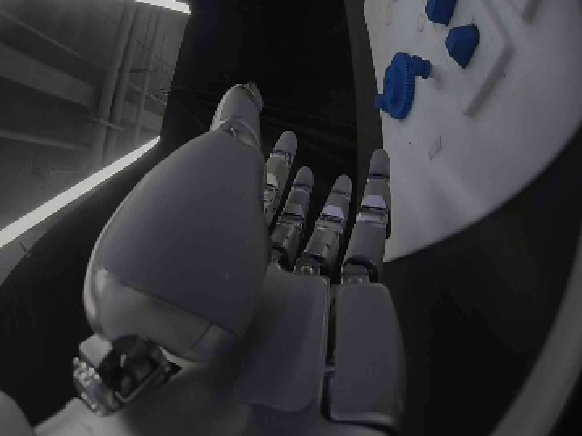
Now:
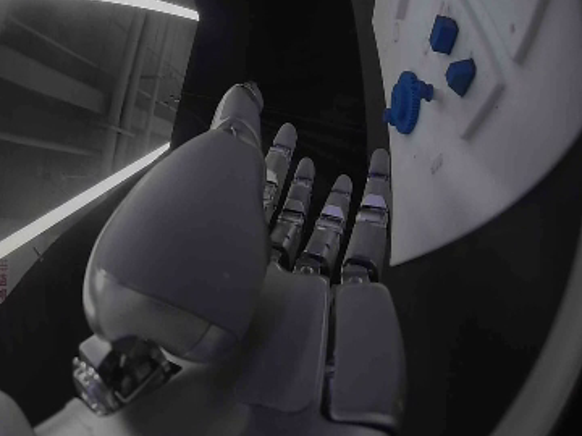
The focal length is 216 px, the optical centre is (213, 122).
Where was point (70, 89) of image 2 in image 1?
[59, 83]
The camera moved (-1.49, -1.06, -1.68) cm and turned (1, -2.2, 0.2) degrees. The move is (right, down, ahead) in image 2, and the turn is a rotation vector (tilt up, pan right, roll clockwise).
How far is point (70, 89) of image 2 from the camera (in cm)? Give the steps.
Same point in image 1: (59, 83)
Lens distortion: too large to triangulate
Depth ≈ 225.2 cm
